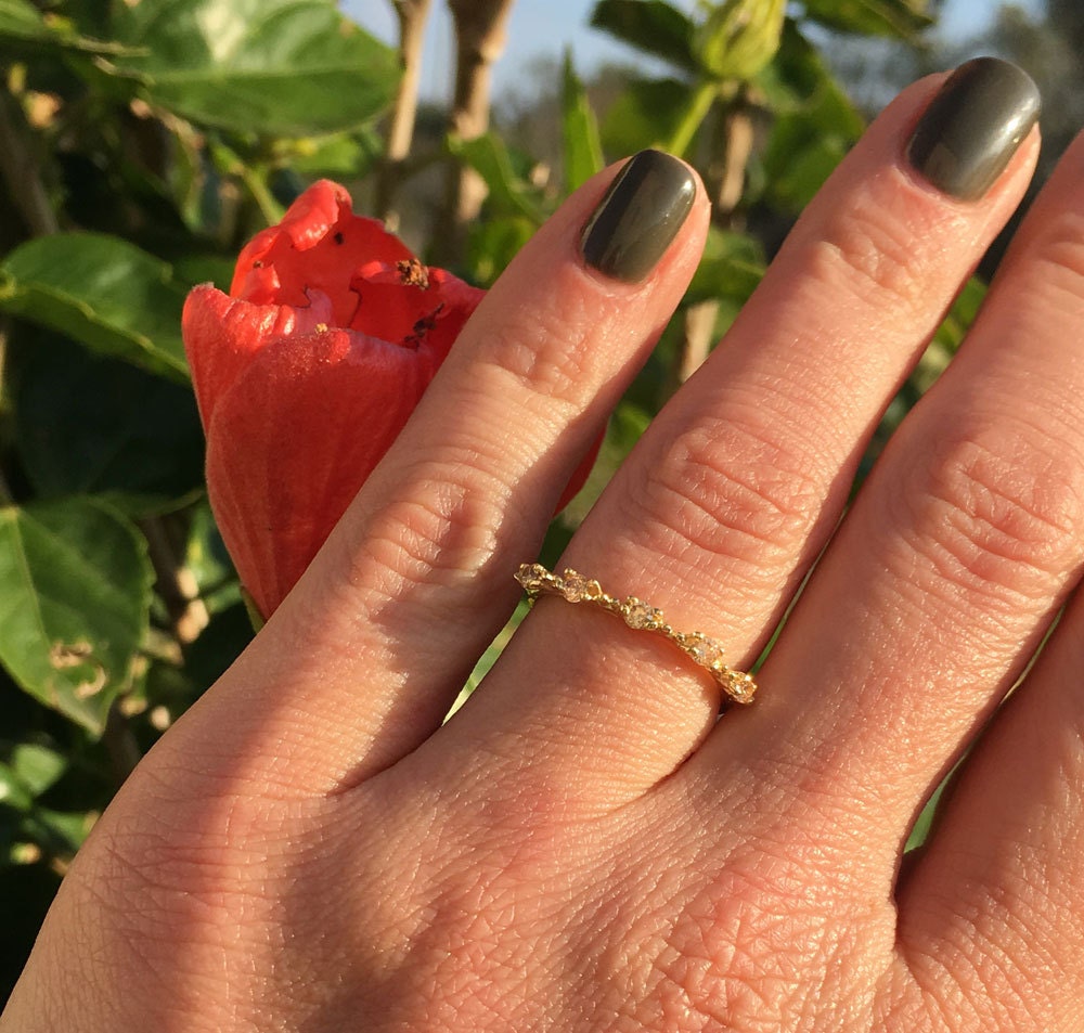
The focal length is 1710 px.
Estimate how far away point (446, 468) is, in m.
0.146
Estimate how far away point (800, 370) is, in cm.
14.8
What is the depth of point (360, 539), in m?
0.145
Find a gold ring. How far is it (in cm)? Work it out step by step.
Pixel: (639, 622)
Edges: (524, 564), (756, 685)
Apparent size = √((756 - 524)² + (685 - 564)²) = 262 px
Real size ≈ 2.2 cm
Depth = focal length × real size / apparent size = 1710 × 2.2 / 262 = 14.4 cm
